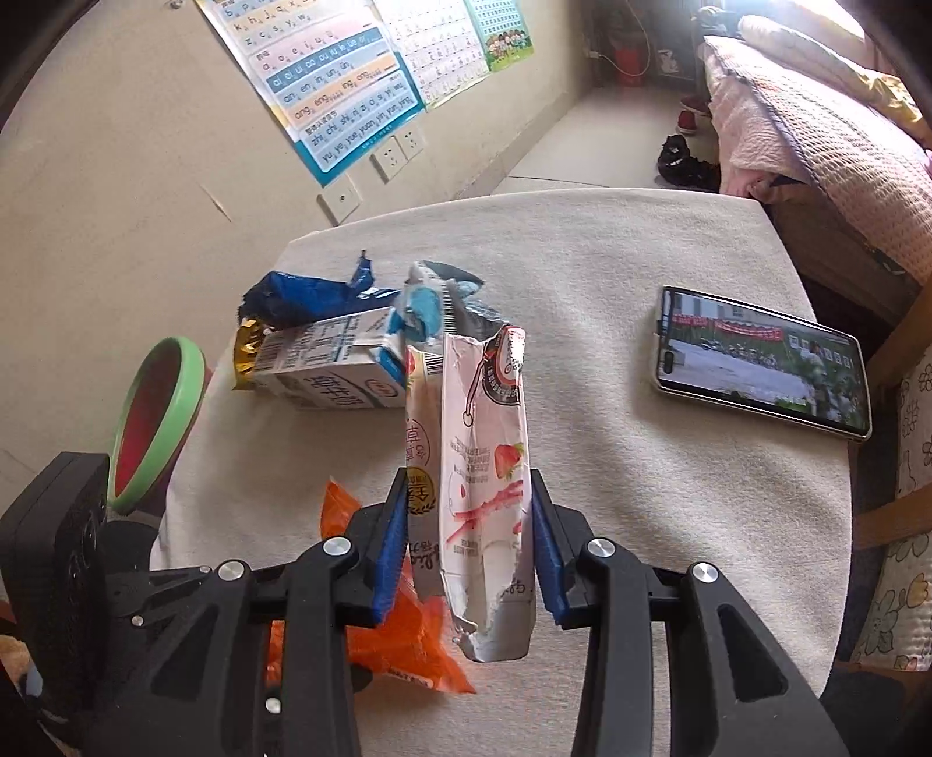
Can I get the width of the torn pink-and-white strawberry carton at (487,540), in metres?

around 0.026 metres

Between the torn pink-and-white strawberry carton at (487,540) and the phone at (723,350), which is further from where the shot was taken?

the phone

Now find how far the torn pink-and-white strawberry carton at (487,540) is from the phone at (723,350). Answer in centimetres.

around 16.8 centimetres

